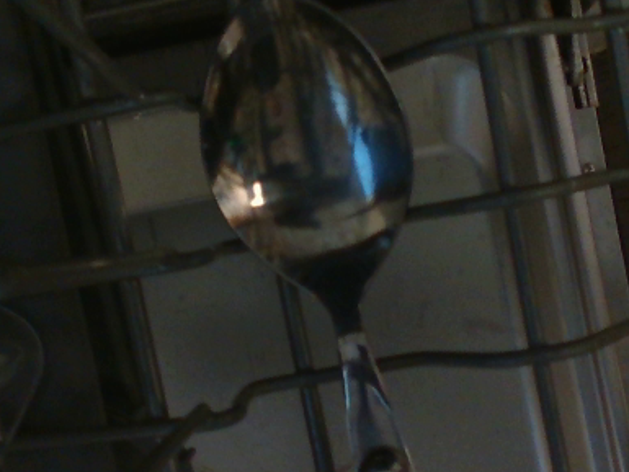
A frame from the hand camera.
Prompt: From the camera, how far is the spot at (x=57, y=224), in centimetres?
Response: 20.6 cm

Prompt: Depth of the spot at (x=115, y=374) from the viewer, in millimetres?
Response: 217 mm

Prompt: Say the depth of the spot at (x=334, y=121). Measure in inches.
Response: 7.6 in

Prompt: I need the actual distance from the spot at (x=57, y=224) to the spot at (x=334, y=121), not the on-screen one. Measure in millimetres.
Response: 62 mm

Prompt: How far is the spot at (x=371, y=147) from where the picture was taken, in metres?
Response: 0.197 m

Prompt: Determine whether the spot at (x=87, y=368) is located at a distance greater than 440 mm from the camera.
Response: no

